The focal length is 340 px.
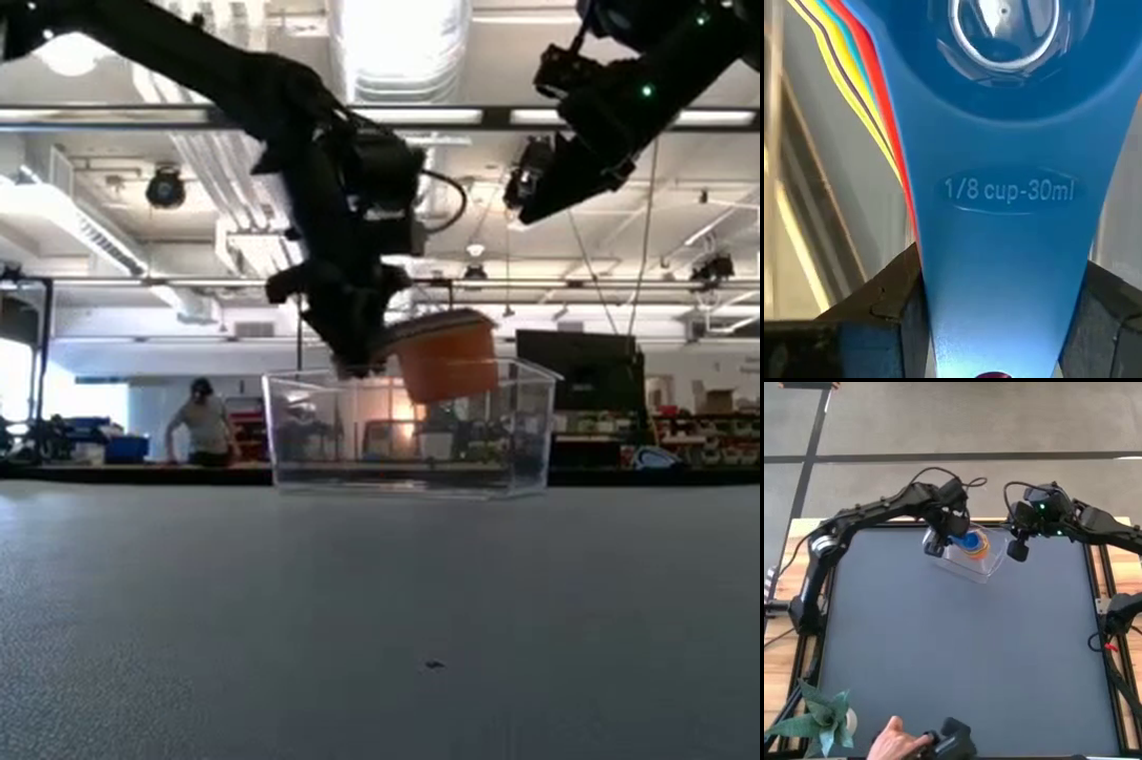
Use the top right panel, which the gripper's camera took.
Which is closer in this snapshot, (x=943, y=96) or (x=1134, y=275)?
(x=943, y=96)

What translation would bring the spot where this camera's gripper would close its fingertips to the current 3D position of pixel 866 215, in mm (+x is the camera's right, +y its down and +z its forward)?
(-70, -2, 122)

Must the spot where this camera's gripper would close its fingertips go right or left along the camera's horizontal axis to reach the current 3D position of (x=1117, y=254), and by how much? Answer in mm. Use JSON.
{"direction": "right", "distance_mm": 87}

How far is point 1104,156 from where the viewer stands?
2.57 inches

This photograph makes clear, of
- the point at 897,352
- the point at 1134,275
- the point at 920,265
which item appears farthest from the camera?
the point at 1134,275

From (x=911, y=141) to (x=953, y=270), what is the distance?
0.099 feet

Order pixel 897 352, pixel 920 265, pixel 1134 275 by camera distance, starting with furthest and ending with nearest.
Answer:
1. pixel 1134 275
2. pixel 920 265
3. pixel 897 352

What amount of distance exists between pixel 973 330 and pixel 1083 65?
0.209 feet

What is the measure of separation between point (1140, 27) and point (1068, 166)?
26 millimetres

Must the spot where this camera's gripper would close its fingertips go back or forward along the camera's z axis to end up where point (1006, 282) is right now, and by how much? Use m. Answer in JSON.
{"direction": "back", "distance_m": 0.033}

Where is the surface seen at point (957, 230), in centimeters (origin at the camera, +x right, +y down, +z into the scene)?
(0.1, 0.9, 7.3)

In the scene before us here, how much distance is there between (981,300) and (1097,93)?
0.051 meters

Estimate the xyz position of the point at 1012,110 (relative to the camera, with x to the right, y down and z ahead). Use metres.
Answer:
(0.011, -0.015, 0.065)

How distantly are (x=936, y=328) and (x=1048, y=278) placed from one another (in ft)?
0.099

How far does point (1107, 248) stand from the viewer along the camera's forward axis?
0.202 meters

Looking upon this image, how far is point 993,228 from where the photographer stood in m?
0.072

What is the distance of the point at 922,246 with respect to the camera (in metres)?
0.074

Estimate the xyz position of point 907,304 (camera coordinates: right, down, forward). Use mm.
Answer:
(-9, 22, 65)

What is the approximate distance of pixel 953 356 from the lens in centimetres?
8.8

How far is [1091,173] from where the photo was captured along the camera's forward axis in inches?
2.62

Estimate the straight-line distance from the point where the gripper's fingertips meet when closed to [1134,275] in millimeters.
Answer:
136

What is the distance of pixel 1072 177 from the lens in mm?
67

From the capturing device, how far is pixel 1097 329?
2.60 inches

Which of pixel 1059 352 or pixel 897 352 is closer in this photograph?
pixel 897 352

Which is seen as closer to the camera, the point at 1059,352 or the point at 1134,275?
the point at 1059,352

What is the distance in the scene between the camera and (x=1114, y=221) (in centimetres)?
20.0
